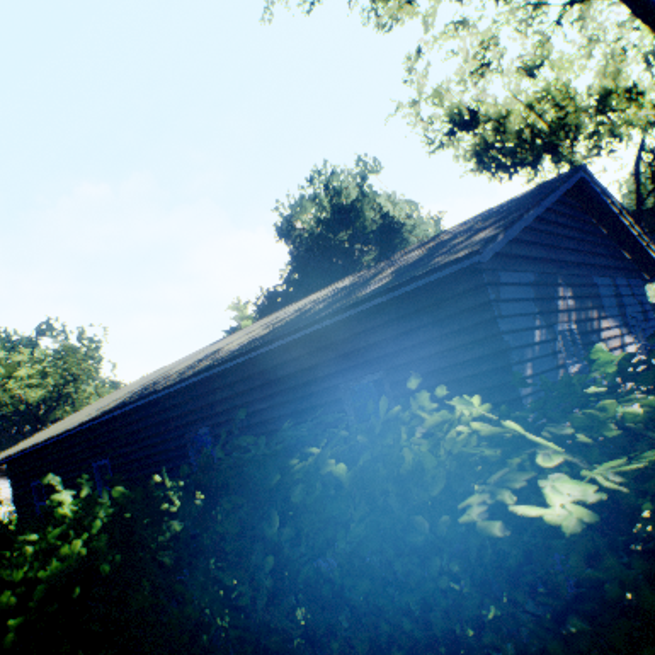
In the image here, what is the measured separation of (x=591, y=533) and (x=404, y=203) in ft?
233

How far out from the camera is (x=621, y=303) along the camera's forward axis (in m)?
12.9

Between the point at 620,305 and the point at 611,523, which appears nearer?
the point at 611,523

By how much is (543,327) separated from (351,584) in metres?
7.46

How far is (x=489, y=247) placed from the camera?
6514 millimetres

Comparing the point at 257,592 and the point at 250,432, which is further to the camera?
the point at 250,432

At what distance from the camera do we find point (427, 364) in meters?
8.31

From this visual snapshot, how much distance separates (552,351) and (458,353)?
1.86m

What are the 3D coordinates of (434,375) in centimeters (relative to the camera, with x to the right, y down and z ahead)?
(165, 73, 825)

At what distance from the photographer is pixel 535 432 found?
2.02 m

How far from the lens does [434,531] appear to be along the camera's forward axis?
1.77 m

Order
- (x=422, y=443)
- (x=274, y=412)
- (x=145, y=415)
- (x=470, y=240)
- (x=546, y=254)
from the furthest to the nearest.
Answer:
(x=145, y=415) → (x=274, y=412) → (x=546, y=254) → (x=470, y=240) → (x=422, y=443)

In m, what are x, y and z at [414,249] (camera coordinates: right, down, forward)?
(2.06, -1.83, 12.85)

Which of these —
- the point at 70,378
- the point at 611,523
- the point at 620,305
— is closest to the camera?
the point at 611,523

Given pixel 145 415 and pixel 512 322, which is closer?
pixel 512 322

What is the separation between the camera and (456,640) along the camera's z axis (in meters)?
2.16

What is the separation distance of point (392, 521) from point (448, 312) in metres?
6.11

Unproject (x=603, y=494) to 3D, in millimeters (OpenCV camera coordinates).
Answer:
(792, 479, 1524)

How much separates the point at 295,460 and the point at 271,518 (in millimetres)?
242

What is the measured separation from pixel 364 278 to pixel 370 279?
4.44 ft

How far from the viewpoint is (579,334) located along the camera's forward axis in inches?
391

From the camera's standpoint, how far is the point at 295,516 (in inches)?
101

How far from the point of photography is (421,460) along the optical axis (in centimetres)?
220
